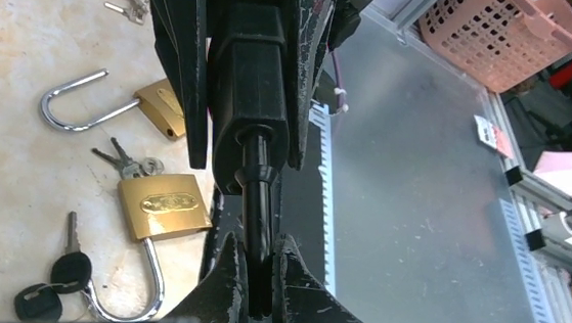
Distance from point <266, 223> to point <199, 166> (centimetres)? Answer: 4.4 centimetres
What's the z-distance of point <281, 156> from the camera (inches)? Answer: 5.7 inches
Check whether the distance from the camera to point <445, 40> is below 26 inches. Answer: No
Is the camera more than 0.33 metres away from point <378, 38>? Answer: Yes
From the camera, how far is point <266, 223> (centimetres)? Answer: 13.0 centimetres
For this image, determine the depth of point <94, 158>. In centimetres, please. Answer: 34.6 centimetres
